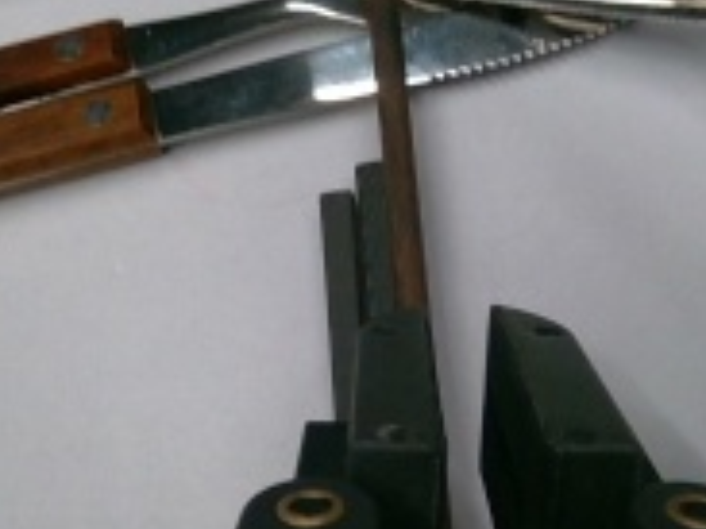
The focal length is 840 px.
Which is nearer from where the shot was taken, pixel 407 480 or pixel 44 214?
pixel 407 480

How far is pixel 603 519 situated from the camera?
71 mm

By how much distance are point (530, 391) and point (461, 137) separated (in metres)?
0.084

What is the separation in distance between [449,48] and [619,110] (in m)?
0.034

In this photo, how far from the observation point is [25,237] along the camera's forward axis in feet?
0.525

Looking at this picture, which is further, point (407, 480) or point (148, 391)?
point (148, 391)

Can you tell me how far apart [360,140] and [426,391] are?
86 millimetres

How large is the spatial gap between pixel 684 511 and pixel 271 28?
13.1 centimetres

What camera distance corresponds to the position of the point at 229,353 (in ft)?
0.469

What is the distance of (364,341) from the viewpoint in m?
0.093

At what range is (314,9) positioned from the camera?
170 mm

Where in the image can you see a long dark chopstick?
(383,25)

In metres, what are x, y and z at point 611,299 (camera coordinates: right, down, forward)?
(0.043, 0.006, 0.138)

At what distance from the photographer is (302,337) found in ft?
0.467

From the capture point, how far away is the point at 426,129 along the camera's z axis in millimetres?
159

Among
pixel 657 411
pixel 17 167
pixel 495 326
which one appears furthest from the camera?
pixel 17 167

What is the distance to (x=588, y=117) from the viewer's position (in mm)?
155

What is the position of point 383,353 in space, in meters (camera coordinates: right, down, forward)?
(0.003, 0.010, 0.090)
